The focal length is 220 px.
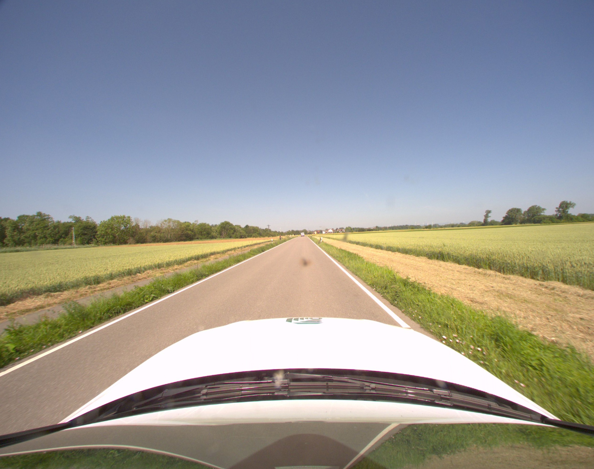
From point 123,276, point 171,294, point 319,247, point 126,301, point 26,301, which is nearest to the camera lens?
point 126,301

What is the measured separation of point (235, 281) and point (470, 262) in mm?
11556

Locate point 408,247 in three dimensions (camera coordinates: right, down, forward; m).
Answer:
(8.62, 1.16, 17.81)

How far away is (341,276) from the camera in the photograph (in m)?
7.89

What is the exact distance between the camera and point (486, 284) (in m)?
7.78

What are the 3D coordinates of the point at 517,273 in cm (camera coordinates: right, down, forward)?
(864, 160, 888)

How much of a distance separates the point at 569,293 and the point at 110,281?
55.1 ft

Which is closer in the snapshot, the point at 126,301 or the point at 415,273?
the point at 126,301

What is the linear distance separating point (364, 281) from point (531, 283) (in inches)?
238

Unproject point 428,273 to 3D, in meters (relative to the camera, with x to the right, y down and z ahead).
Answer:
(5.59, 1.74, 9.75)

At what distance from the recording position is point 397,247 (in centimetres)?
1980

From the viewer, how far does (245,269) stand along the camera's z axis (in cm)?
1048

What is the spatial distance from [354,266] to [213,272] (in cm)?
624

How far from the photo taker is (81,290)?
8.60 m

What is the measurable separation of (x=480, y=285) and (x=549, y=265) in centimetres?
284

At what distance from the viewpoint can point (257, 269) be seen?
1030cm

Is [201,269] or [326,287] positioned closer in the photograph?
[326,287]

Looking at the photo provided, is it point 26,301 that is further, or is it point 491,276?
point 491,276

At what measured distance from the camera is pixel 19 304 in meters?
6.81

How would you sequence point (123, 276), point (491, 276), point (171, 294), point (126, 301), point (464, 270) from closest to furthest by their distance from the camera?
point (126, 301) < point (171, 294) < point (491, 276) < point (464, 270) < point (123, 276)

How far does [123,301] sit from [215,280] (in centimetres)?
321

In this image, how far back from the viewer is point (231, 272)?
393 inches

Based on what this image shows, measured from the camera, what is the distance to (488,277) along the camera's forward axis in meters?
8.80
